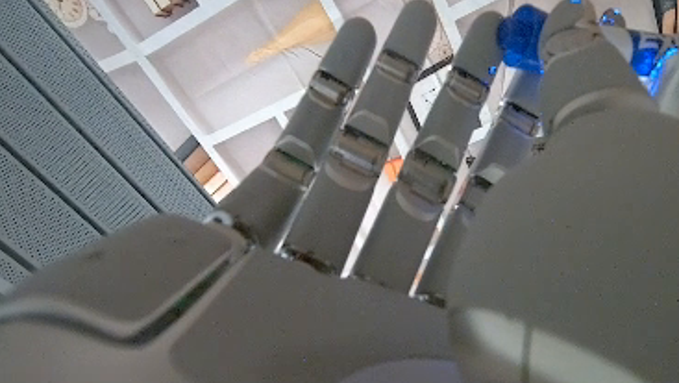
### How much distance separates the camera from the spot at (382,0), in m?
The camera is 0.553 m from the spot at (382,0).

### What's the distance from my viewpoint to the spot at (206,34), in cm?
Close to 64.5 cm.

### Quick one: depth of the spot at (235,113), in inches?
The spot at (235,113) sits about 27.8 in away.

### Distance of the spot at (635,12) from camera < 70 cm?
yes

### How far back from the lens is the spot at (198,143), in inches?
It's 29.7 in away.

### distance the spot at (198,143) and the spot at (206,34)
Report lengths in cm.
It comes to 18.2 cm.

